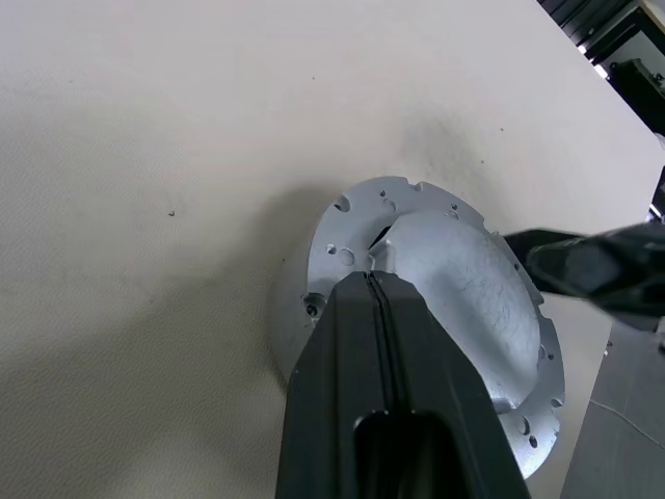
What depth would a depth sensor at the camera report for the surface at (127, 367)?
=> Judging by eye, the surface at (127, 367) is 10.8 cm from the camera.
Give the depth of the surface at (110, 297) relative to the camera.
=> The camera sees the surface at (110, 297) at a depth of 11.4 cm.
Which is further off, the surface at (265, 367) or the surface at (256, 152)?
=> Of the surface at (265, 367) and the surface at (256, 152), the camera is farther from the surface at (256, 152).
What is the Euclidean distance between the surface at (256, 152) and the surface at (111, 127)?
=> The 3D distance between the surface at (256, 152) and the surface at (111, 127) comes to 5.1 cm.
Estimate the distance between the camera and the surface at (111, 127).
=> Looking through the camera, the surface at (111, 127) is about 13.5 cm away.
